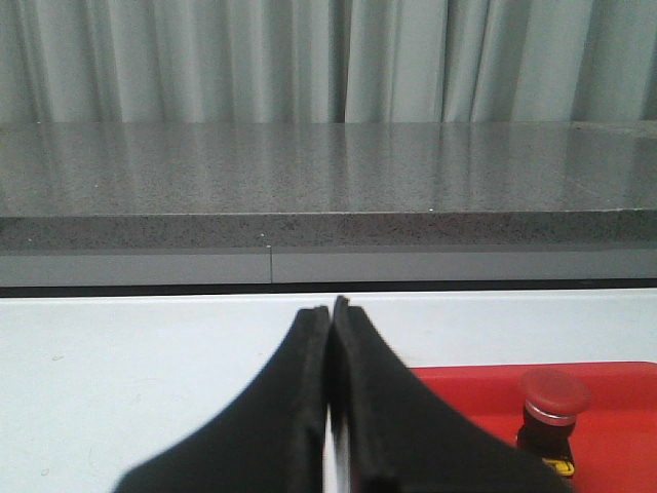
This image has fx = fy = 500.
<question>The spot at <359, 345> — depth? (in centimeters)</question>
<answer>9.9 cm.</answer>
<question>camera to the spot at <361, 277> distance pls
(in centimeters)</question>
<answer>58.4 cm.</answer>
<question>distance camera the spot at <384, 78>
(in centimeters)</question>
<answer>113.9 cm.</answer>
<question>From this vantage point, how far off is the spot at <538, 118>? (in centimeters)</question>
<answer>118.0 cm.</answer>
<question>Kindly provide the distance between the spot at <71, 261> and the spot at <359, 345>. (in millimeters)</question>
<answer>550 mm.</answer>
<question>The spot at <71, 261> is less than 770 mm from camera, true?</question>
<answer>Yes.</answer>
